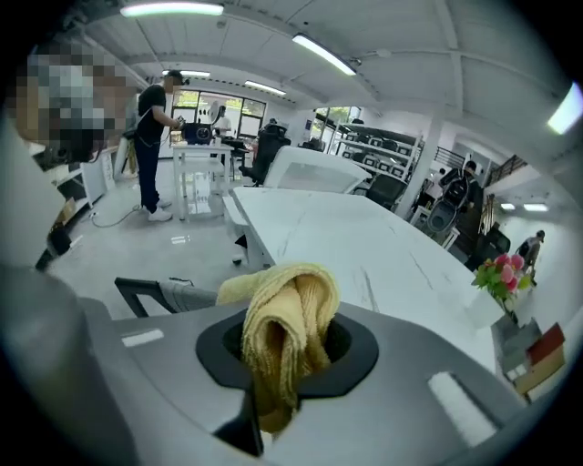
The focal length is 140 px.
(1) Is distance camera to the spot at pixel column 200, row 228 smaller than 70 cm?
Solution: no
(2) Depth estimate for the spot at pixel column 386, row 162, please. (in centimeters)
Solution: approximately 229.1 cm
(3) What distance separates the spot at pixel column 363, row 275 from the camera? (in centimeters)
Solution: approximately 18.6 cm
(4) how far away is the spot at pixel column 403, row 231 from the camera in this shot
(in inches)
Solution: approximately 16.4 in
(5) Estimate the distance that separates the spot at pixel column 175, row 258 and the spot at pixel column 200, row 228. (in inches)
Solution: approximately 17.5 in
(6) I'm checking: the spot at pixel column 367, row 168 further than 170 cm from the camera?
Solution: yes
